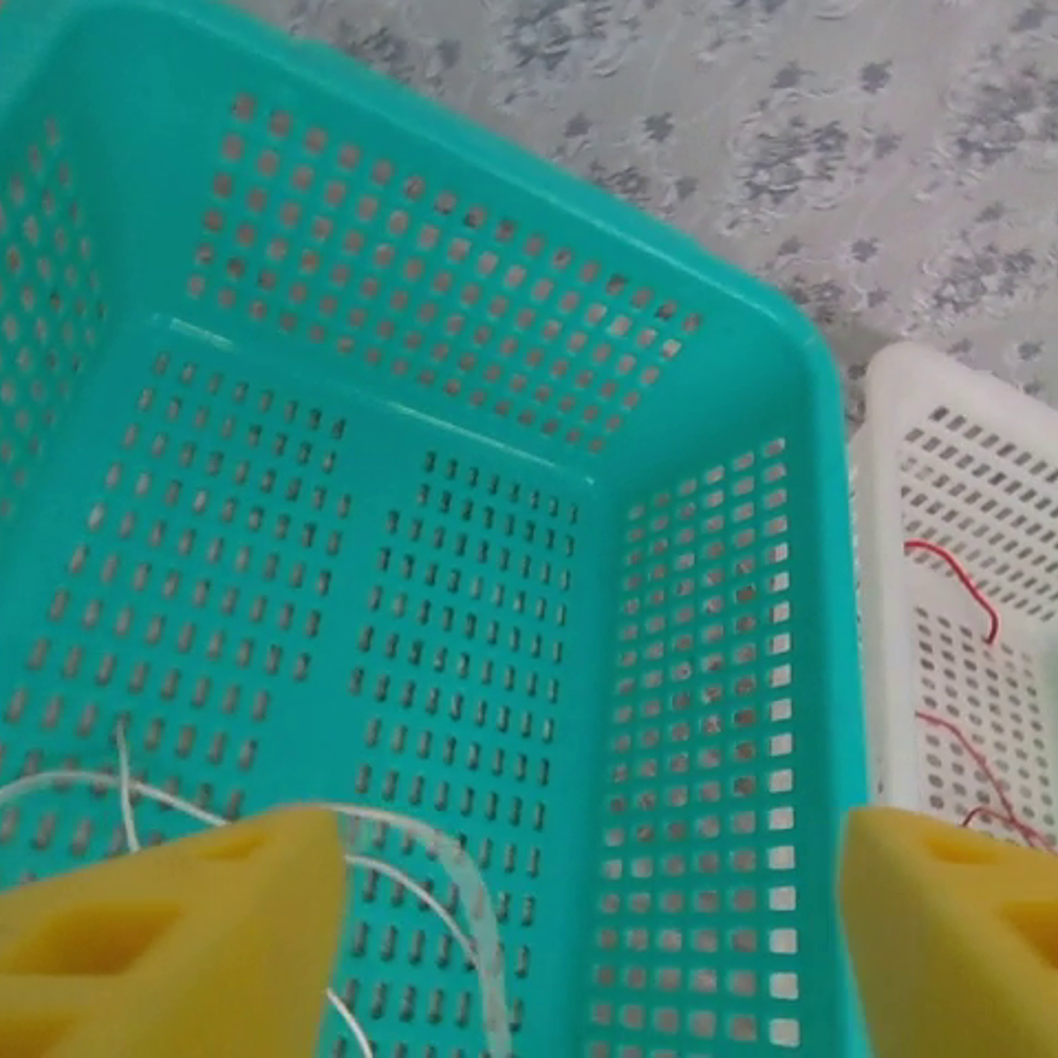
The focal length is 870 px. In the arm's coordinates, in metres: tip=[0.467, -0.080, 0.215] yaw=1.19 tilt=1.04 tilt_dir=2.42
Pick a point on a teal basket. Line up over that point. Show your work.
Teal basket: at (721, 375)
Spot straight below the gripper: (251, 945)
Gap right in the image ≈ 0.119 m
Gap up in the image ≈ 0.191 m
Image right, in the arm's axes = (cos(yaw), sin(yaw)) = (cos(1.19), sin(1.19)) = (0.372, 0.928)
Image up, in the arm's axes = (-sin(yaw), cos(yaw)) = (-0.928, 0.372)
Move = gap right × image right + gap up × image up = 0.119 × (0.372, 0.928) + 0.191 × (-0.928, 0.372) = (-0.133, 0.181) m
New position = tip + move = (0.467, -0.080) + (-0.133, 0.181) = (0.334, 0.101) m
Distance to move = √((-0.133)² + 0.181²) = 0.225 m
Lined up already (within 0.02 m)? 0.225 ≥ 0.02, so no
